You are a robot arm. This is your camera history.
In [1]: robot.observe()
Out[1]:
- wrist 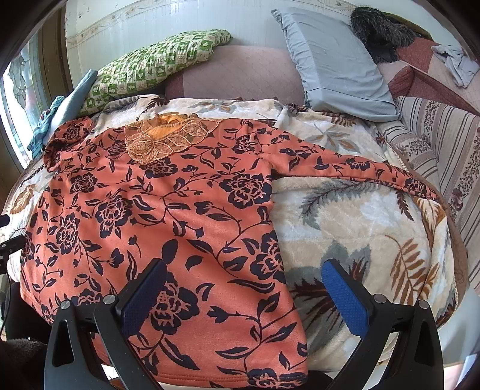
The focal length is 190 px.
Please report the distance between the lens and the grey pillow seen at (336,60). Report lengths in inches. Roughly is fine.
16
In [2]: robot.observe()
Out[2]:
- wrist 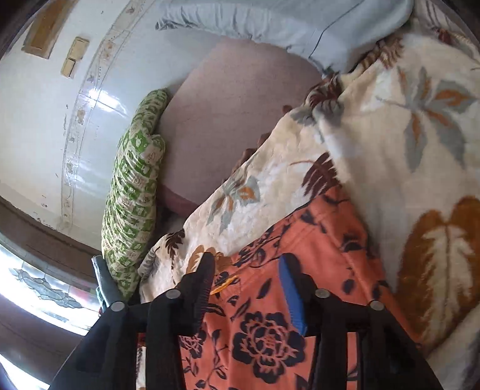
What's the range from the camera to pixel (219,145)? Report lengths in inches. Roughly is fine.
16
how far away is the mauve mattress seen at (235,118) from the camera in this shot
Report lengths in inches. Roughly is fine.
15
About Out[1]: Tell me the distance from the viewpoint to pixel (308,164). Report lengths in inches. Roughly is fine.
12
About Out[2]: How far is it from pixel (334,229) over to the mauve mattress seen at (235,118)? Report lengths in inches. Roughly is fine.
12
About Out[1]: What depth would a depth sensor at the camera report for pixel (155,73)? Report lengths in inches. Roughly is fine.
18
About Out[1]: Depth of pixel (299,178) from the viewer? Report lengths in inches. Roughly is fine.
11
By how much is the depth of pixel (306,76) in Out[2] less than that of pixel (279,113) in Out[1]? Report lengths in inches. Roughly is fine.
7
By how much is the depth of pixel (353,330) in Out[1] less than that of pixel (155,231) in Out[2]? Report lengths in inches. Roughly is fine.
18
